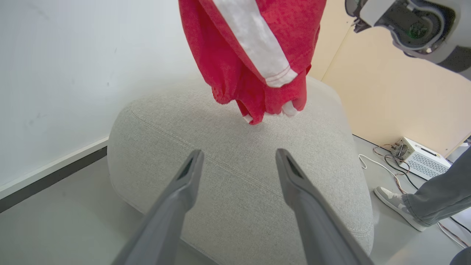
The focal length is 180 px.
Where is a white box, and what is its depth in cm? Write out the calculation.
Location: (419, 162)
Edges: (413, 173), (426, 147)
Size in pixels = sqrt((426 - 413)**2 + (173 - 147)**2) = 29 px
Actual size ~ 22.6 cm
Depth = focal length * actual size / size in pixels = 180 * 22.6 / 29 = 140.3 cm
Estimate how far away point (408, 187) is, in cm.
112.8
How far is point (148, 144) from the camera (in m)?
0.324
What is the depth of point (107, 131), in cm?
59.8
